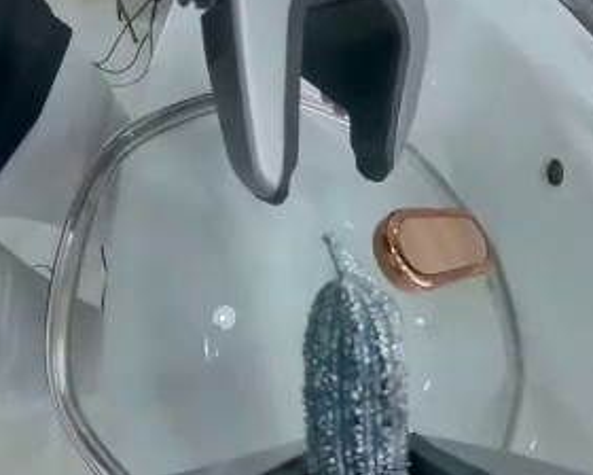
How far does pixel column 433, row 355 lie from the point of view of this shot? Give it in inches.
Estimated at 9.6 inches.

Depth of pixel column 217, row 138 from the viewer? Give it in inches.
That's 8.4 inches.

Estimate depth: pixel column 265, row 90. Give it in inches.
Somewhere near 4.4 inches.

Find the depth of pixel column 500, row 232. Give it in inches.
Estimated at 9.8 inches.

As seen in the photo, which lies farther from the camera: pixel column 308, row 58 or pixel column 267, row 32?
Pixel column 308, row 58 is farther.

how far between pixel column 267, row 32 and pixel column 433, row 355
Give it in inches.
Close to 10.0 inches.

